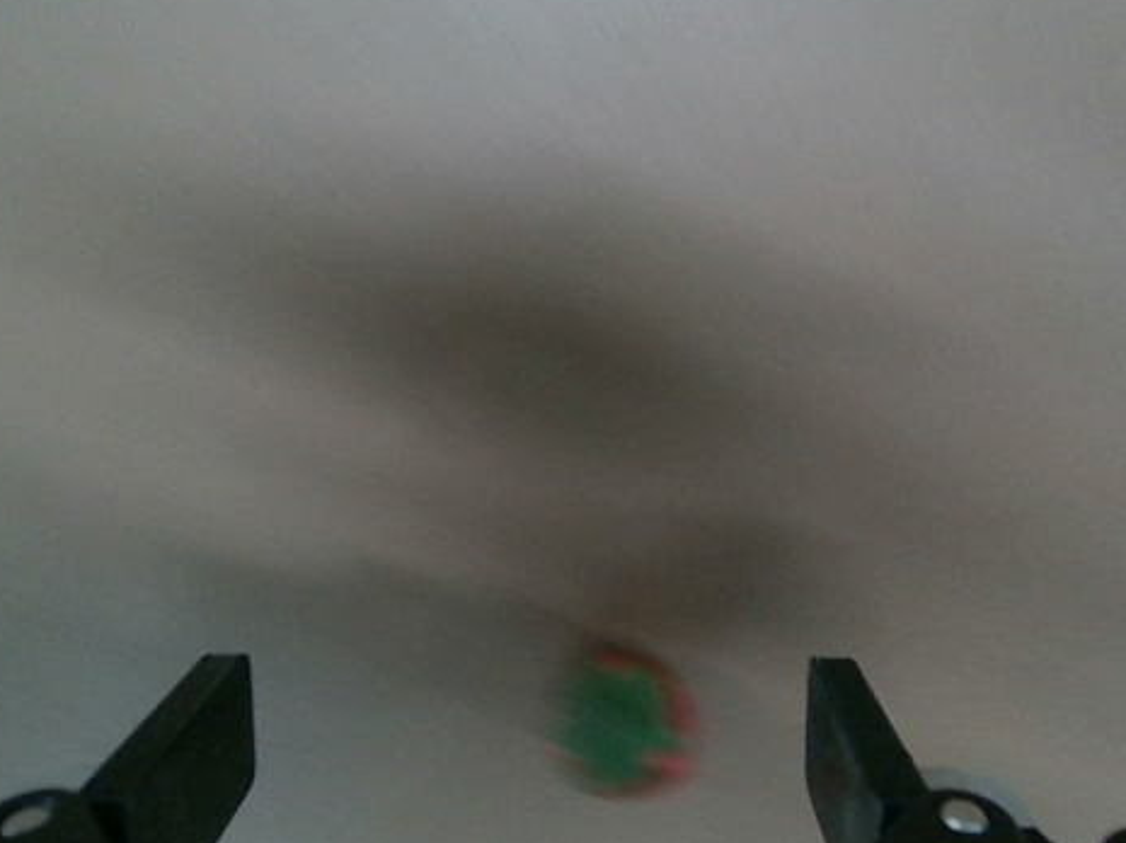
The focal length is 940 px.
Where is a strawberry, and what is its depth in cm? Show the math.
Location: (625, 715)
Edges: (557, 713), (689, 727)
Span in the image = sqrt((689 - 557)^2 + (727 - 713)^2) = 133 px
Actual span ≈ 3.3 cm
Depth = focal length * actual span / span in the image = 940 * 3.3 / 133 = 23.3 cm
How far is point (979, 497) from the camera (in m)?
0.217
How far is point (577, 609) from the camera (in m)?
0.219
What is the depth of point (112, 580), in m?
0.212
